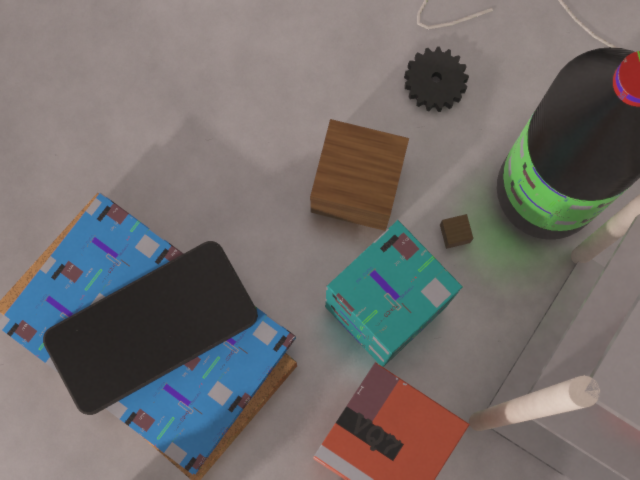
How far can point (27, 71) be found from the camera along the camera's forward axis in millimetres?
1079

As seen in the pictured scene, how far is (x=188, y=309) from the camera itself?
970mm

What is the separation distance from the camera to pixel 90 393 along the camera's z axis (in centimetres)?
95.9

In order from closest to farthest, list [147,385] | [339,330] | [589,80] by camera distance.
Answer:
[589,80] < [147,385] < [339,330]

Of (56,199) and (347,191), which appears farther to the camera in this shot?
(56,199)

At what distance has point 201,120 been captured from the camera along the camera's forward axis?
3.519ft

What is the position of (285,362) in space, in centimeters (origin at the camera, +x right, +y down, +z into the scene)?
(-2.7, 9.6, 99.4)

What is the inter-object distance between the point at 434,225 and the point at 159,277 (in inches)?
9.35

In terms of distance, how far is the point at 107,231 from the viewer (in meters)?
0.989

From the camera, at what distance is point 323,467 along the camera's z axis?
1.022 meters

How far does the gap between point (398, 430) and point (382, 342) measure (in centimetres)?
11.7

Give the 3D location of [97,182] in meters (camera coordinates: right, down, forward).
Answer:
(-0.186, -0.048, 1.063)

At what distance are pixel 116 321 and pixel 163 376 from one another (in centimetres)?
5.5

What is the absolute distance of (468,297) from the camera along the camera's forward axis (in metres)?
1.047

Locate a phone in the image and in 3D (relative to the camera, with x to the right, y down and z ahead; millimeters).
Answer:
(149, 327), at (-130, 67, 968)

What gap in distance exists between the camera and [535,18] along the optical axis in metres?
1.090

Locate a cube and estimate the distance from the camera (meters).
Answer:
[358,174], 0.998 meters

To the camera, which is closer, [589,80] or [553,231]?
[589,80]

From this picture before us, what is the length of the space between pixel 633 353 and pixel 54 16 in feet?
2.122
